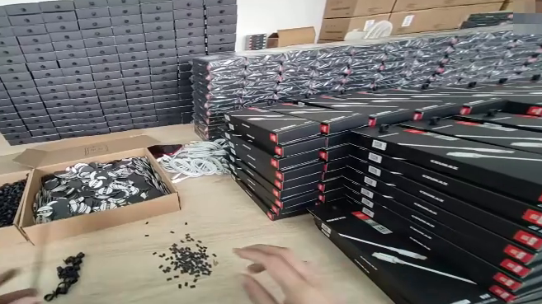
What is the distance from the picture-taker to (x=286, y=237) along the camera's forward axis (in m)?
0.524

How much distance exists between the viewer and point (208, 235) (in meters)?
0.489

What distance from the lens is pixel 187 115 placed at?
1.000 metres

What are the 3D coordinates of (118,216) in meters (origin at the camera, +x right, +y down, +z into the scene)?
(-0.289, 0.177, 0.462)

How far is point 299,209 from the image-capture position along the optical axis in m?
0.549

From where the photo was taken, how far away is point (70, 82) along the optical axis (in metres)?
0.705

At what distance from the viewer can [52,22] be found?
58.8cm

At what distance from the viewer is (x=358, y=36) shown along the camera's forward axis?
2.580m

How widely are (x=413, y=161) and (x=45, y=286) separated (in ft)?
1.897

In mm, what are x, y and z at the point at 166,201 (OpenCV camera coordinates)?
(-206, 139, 519)

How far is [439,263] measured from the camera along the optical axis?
476mm

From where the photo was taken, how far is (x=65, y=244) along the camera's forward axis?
386mm

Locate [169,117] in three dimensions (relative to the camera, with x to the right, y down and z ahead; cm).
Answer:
(-37.3, -18.2, 97.2)
